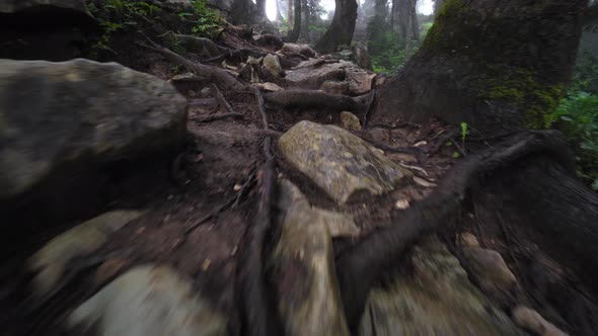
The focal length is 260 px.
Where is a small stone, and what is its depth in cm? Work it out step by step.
Position in the image: (491, 268)
Edge pixels: (466, 249), (511, 287)
Size in the image = sqrt((511 - 466)**2 + (287 - 249)**2) = 59 px
True size ~ 16.4 cm
Depth = focal length * true size / size in the image = 260 * 16.4 / 59 = 72.3 cm
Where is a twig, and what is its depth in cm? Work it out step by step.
Position in the image: (219, 117)
Edge pixels: (194, 119), (243, 114)
Size in the image = sqrt((243 - 194)**2 + (119 - 114)**2) = 49 px
True size ~ 28.4 cm
Depth = focal length * true size / size in the image = 260 * 28.4 / 49 = 150.7 cm
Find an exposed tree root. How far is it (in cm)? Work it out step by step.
Position in the image: (432, 216)
Edge pixels: (341, 284), (547, 131)
Size in the image = sqrt((547 - 341)**2 + (284 - 131)**2) = 257 px
True size ~ 77.1 cm
Depth = focal length * true size / size in the image = 260 * 77.1 / 257 = 78.0 cm
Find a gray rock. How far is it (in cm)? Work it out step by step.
Position in the image: (339, 161)
Edge pixels: (280, 138), (395, 183)
Size in the image = sqrt((395 - 280)**2 + (183 - 138)**2) = 123 px
True size ~ 46.1 cm
Depth = focal length * true size / size in the image = 260 * 46.1 / 123 = 97.4 cm
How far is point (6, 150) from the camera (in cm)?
57.0
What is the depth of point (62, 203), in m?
0.66
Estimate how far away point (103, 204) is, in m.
0.74
